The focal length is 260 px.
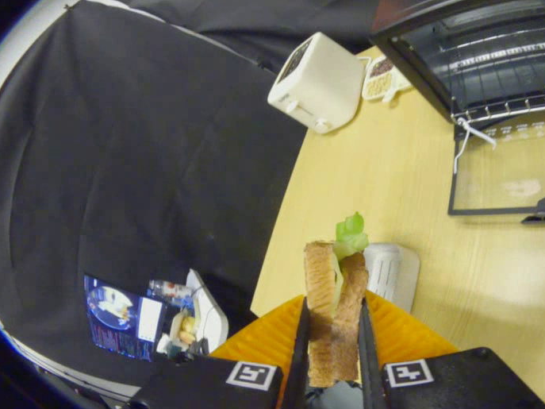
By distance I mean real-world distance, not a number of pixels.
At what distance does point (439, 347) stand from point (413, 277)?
212mm

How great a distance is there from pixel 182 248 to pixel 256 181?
389mm

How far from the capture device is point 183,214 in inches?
34.31

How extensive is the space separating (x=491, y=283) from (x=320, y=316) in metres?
0.202

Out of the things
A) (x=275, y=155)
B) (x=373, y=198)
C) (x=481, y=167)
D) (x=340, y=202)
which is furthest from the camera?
(x=275, y=155)

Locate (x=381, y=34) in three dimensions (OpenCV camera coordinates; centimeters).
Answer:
(8.5, -17.7, 17.0)

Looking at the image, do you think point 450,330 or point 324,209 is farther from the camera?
point 324,209

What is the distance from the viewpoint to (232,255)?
946mm

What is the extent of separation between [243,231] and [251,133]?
16.08 inches

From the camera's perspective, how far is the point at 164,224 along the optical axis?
33.35 inches

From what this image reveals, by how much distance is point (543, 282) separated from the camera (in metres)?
0.127

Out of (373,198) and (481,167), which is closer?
(481,167)

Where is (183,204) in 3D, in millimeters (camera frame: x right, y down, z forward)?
(-311, 1, 868)

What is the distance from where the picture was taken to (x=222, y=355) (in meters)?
0.083

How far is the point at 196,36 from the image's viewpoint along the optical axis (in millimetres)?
769

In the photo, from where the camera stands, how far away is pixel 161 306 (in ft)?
1.689

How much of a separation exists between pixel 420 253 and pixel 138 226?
32.98 inches

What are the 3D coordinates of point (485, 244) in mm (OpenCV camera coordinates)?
(219, 51, 203)

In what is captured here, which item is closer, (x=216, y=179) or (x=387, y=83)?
(x=387, y=83)

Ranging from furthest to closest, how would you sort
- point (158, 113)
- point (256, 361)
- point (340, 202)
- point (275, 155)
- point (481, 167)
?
point (275, 155)
point (158, 113)
point (340, 202)
point (481, 167)
point (256, 361)

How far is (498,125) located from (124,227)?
999 millimetres

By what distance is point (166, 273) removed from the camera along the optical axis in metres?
0.853

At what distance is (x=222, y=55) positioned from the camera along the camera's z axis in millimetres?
833
